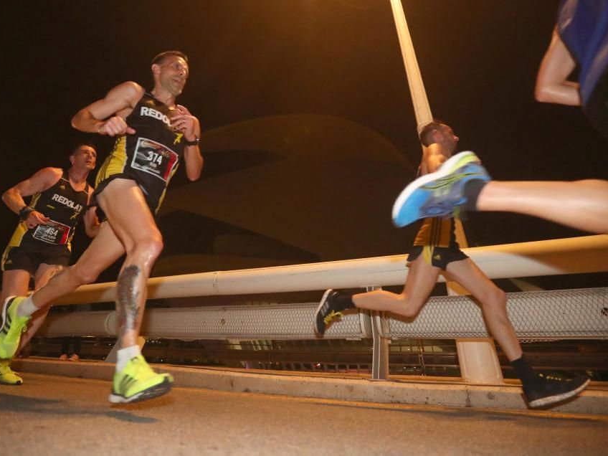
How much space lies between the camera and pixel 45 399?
256 centimetres

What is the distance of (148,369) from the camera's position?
1.97 metres

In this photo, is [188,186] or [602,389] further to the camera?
[188,186]

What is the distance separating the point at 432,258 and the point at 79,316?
4354 millimetres

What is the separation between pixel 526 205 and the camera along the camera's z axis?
5.30 feet

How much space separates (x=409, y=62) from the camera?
5108 millimetres

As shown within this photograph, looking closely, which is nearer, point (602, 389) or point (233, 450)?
point (233, 450)

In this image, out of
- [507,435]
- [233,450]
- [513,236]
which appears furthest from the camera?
[513,236]

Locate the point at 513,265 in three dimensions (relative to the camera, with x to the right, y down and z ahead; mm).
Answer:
(1472, 266, 2986)

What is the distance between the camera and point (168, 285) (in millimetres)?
4222

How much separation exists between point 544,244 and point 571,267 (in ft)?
0.72

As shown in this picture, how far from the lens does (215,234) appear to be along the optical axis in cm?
2457

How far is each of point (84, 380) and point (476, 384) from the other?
3.84 metres

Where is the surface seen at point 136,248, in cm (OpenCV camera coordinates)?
(-96, 12, 236)

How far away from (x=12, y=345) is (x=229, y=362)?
6520mm

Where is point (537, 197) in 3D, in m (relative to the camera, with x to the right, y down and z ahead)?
(0.88, -0.12, 1.61)

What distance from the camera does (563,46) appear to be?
6.89ft

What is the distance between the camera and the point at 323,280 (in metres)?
3.48

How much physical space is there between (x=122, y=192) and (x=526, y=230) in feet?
102

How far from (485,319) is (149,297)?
311 cm

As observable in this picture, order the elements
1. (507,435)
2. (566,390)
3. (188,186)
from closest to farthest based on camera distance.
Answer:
(507,435)
(566,390)
(188,186)

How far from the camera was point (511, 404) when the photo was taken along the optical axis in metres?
2.84

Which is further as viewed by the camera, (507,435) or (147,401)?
(147,401)
